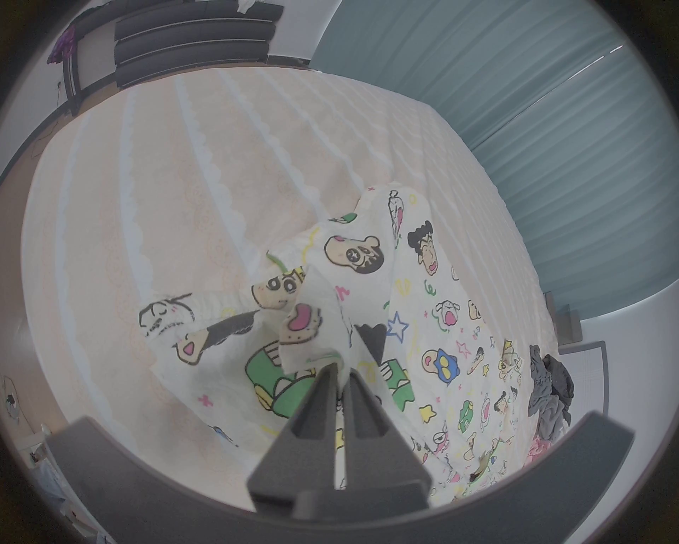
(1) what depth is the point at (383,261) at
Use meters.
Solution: 0.145 m
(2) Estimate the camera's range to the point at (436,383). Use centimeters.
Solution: 15.9 cm
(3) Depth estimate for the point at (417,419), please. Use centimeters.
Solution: 13.3 cm
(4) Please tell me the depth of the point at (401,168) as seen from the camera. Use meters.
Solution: 0.268 m
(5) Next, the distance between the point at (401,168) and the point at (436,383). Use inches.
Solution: 12.1 in
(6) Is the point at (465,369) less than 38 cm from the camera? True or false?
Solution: true
